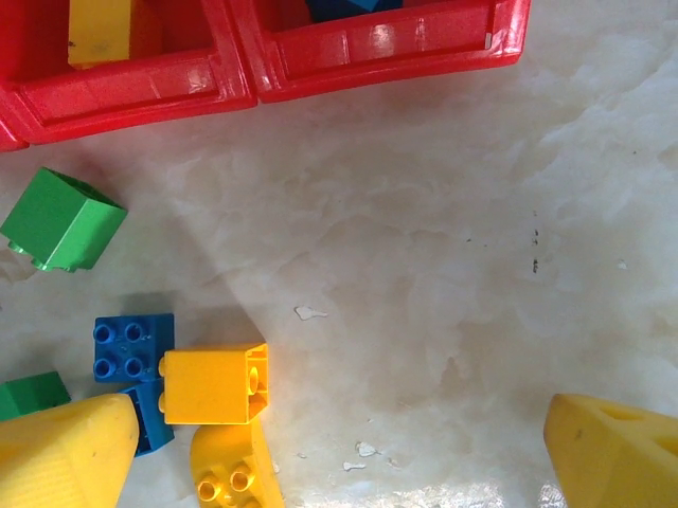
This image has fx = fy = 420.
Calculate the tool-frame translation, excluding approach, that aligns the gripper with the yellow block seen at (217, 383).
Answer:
Left: 5.3 cm / down: 5.5 cm
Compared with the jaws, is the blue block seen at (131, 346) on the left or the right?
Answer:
Left
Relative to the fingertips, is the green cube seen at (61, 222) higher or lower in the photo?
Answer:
Higher
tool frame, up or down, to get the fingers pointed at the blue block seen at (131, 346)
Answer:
Down
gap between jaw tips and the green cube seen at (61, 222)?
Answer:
Around 17.6 cm
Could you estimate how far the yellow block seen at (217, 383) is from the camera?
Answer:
Around 18.1 cm
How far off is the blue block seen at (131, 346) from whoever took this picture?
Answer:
Around 20.1 cm
